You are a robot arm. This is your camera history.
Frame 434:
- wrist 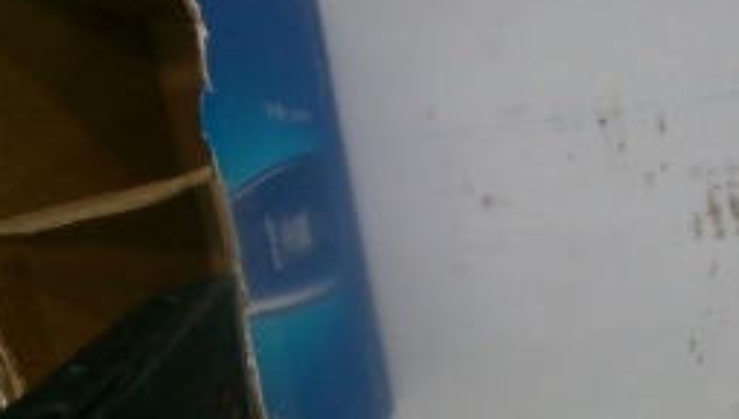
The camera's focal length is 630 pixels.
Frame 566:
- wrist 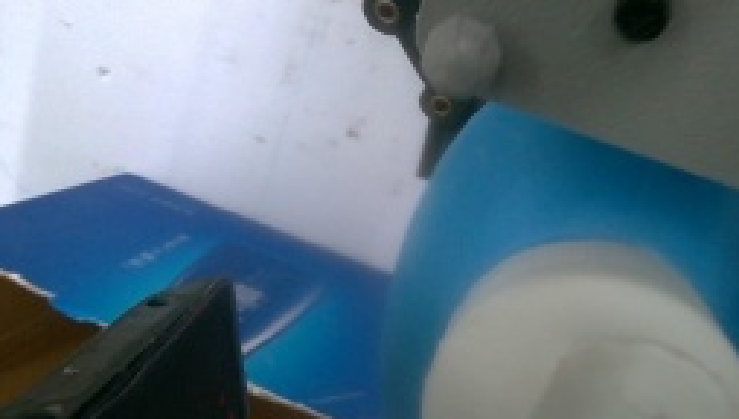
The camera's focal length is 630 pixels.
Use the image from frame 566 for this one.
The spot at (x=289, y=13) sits 38.0 centimetres from the camera.
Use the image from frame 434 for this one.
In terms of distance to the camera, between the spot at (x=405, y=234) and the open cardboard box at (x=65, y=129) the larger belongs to the spot at (x=405, y=234).
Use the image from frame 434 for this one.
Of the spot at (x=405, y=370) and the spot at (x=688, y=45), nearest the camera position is the spot at (x=688, y=45).
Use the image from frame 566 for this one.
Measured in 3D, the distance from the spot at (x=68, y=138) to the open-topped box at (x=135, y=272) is 16.5 centimetres.
